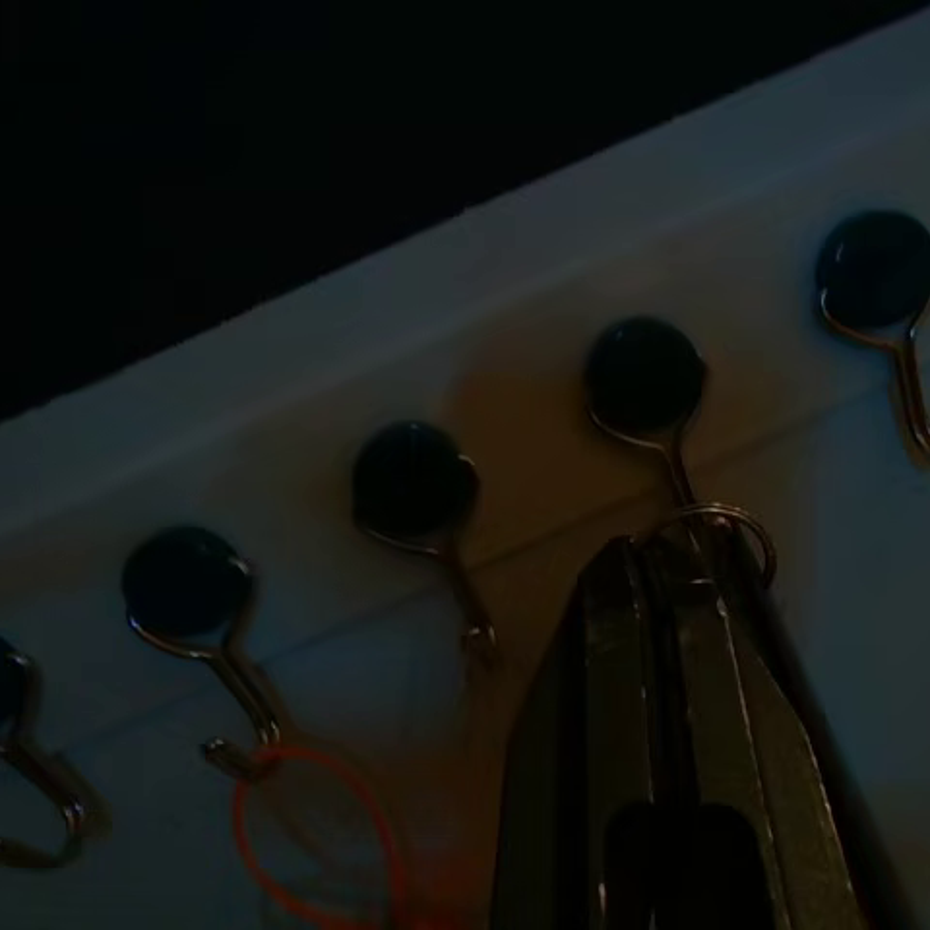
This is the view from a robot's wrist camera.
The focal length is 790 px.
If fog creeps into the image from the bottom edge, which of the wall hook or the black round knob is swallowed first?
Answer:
the black round knob
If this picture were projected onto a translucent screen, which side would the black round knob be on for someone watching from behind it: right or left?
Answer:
right
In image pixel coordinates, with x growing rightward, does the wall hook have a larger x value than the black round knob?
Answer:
yes
